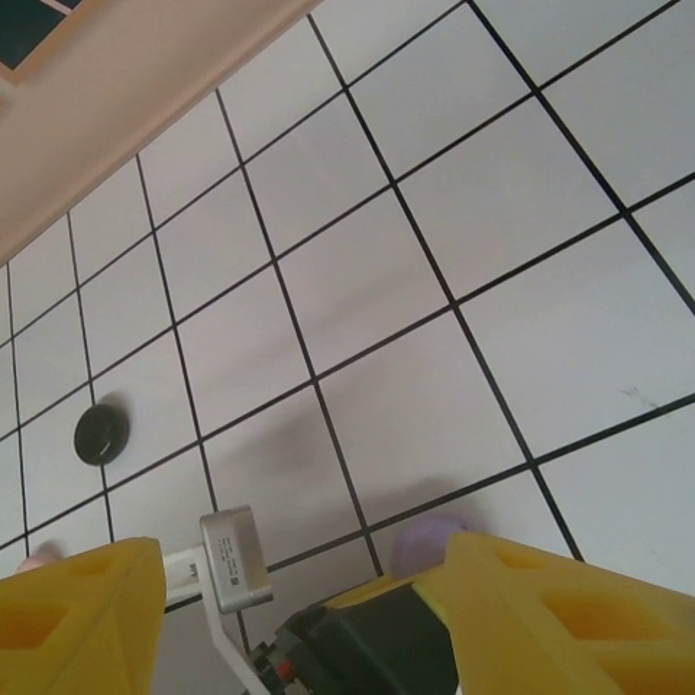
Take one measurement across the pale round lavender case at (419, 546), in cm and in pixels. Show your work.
Actual size ≈ 4.4 cm
Opposite edges: (392, 574), (451, 514)
Size in the image = √((451 - 392)² + (574 - 514)²) = 84 px
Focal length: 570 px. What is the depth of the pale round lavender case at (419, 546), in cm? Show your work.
Depth = focal length · actual size / size in the image = 570 · 4.4 / 84 = 29.9 cm
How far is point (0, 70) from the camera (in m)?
0.48
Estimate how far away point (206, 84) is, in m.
0.52
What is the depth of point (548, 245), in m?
0.32
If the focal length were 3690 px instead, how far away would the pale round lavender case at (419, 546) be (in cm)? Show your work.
Depth = focal length · actual size / size in the image = 3690 · 4.4 / 84 = 193.3 cm
